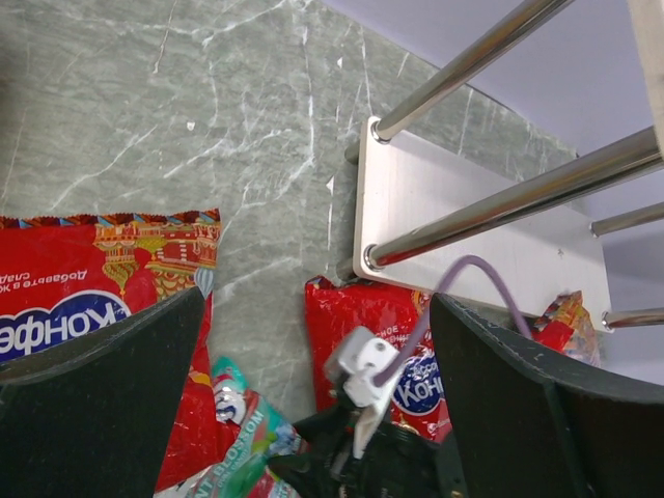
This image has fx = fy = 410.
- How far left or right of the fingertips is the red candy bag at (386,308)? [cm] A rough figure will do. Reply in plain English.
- Just about 6 cm right.
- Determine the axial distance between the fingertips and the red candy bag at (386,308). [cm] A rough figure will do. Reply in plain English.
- 15 cm in the pointing direction.
